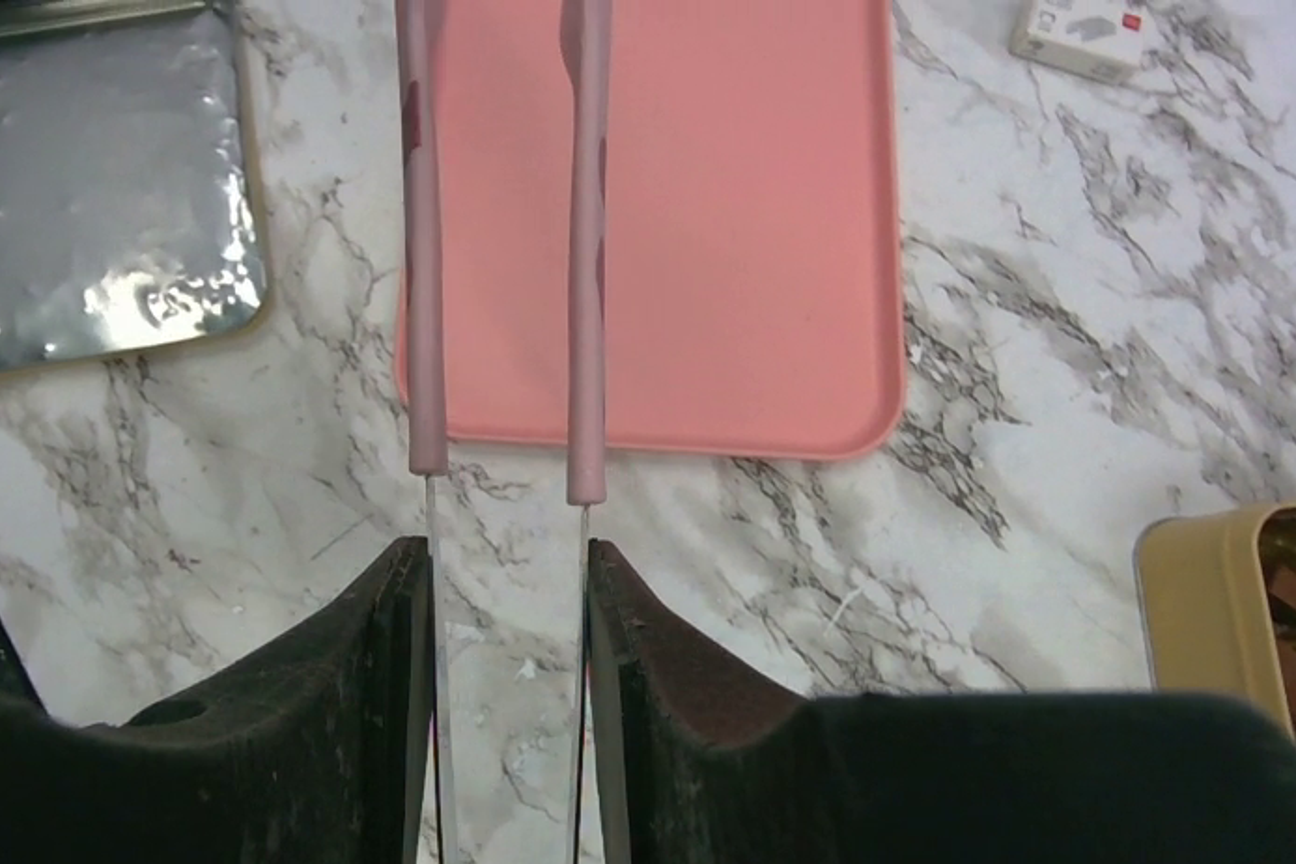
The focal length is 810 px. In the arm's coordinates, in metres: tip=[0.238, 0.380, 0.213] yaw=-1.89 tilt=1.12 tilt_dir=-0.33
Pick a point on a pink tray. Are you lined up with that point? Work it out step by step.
Pink tray: pixel (751, 172)
Where the gripper would land if lowered straight down: (517, 615)
Error right in the picture ≈ 0.110 m
Error up in the picture ≈ 0.202 m
Picture right, in the arm's axes = (cos(yaw), sin(yaw)) = (cos(-1.89), sin(-1.89)) = (-0.314, -0.949)
Picture up, in the arm's axes = (-sin(yaw), cos(yaw)) = (0.949, -0.314)
Move = error right × picture right + error up × picture up = 0.110 × (-0.314, -0.949) + 0.202 × (0.949, -0.314) = (0.157, -0.168) m
Goal = tip + move = (0.238, 0.380) + (0.157, -0.168) = (0.395, 0.212) m
Distance to move = √(0.157² + (-0.168)²) = 0.230 m
Lined up (within 0.02 m)? 0.230 ≥ 0.02, so no
